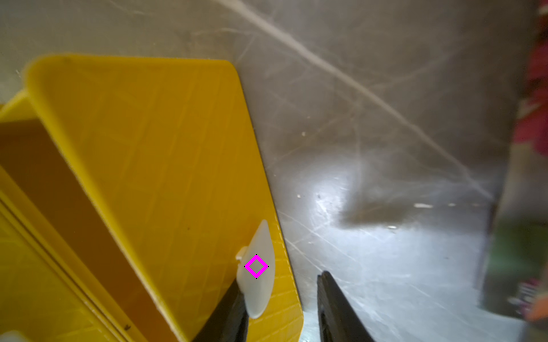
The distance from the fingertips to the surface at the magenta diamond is 1.3 centimetres.
